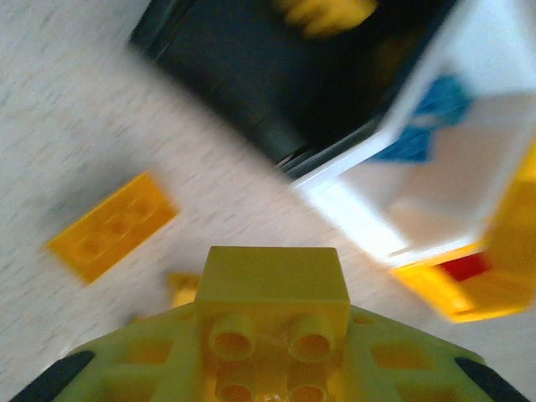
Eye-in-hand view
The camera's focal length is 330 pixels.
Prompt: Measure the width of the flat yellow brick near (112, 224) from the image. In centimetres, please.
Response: 3.1 cm

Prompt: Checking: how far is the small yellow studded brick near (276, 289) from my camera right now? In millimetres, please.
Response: 68 mm

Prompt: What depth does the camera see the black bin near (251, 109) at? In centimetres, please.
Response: 17.8 cm

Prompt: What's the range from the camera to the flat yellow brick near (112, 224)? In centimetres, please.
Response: 17.6 cm

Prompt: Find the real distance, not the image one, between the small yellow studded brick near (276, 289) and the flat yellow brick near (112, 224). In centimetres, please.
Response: 13.8 cm

